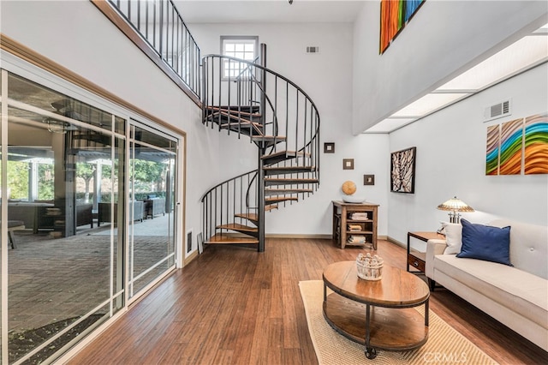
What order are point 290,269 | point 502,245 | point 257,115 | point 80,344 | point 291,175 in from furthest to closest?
point 291,175
point 257,115
point 290,269
point 502,245
point 80,344

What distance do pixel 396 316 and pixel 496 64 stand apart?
2.53 meters

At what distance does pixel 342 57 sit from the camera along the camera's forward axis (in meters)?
5.31

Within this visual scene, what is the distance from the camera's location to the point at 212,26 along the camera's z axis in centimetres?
528

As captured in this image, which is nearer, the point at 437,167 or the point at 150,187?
the point at 150,187

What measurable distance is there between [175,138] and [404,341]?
136 inches

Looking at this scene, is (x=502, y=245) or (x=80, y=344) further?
(x=502, y=245)

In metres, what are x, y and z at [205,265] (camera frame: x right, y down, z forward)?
(-1.08, 1.31, 3.68)

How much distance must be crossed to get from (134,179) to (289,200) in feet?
9.69

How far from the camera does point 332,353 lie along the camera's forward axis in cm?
175

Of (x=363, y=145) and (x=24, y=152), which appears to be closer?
(x=24, y=152)

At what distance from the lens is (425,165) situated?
3.97 metres

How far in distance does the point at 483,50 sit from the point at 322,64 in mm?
3813

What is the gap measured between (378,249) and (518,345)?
269 centimetres

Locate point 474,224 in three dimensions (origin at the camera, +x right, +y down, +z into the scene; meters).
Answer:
(2.18, 0.46, 2.53)

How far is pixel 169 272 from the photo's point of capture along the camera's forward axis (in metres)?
3.29

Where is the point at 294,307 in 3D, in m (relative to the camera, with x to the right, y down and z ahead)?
(0.22, 1.31, 2.44)

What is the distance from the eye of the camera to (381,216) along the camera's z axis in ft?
17.5

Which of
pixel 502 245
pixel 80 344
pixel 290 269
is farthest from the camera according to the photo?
pixel 290 269

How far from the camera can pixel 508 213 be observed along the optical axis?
253 centimetres

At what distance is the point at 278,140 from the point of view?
408cm

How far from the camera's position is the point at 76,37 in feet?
5.42

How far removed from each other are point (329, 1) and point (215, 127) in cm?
346
